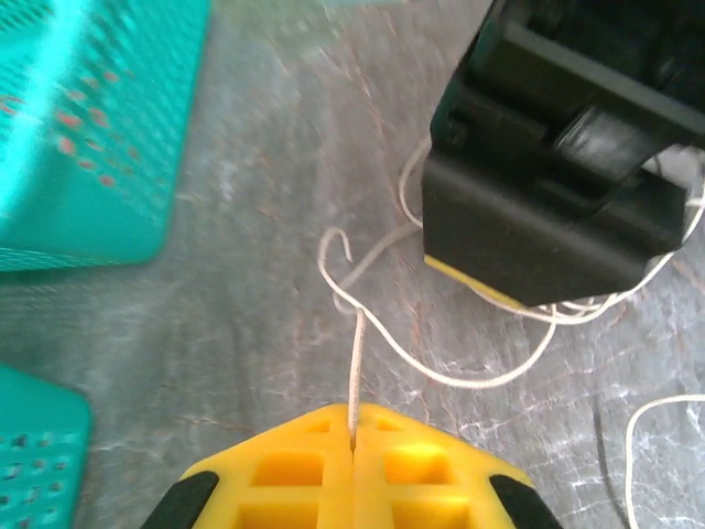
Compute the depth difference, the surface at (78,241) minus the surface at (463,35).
-0.040 m

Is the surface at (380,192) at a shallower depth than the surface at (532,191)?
no

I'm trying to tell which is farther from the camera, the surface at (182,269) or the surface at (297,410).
the surface at (182,269)

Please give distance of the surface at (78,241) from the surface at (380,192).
0.137 m

